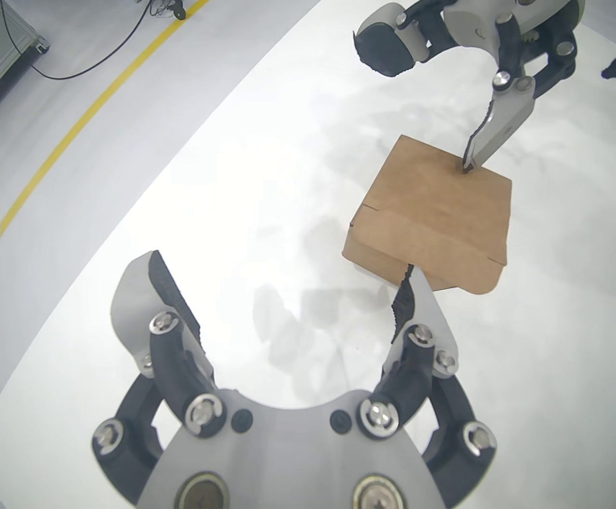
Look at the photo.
Operator: Distance between the surface at [315, 389] and the surface at [179, 21] please
Answer in cm.
Robot: 212.1 cm
Operator: If I'm looking through this camera, how far away is the surface at [183, 271] in cm?
Robot: 25.4 cm
Operator: Can you tell how far the surface at [125, 370] is from the camera in cm?
Robot: 23.7 cm
Operator: I'm trying to tell which is farther from the camera, the surface at [335, 98] or the surface at [315, 389].
Robot: The surface at [335, 98]
Operator: How far from the camera would you say the surface at [50, 284] is in cm?
Robot: 108.5 cm
Operator: the surface at [306, 160] vs the surface at [179, 21], which is further away
Robot: The surface at [179, 21]
Operator: Give me the direct distance from the surface at [306, 160] to the surface at [50, 284]. Answer in cm.
Robot: 151.3 cm
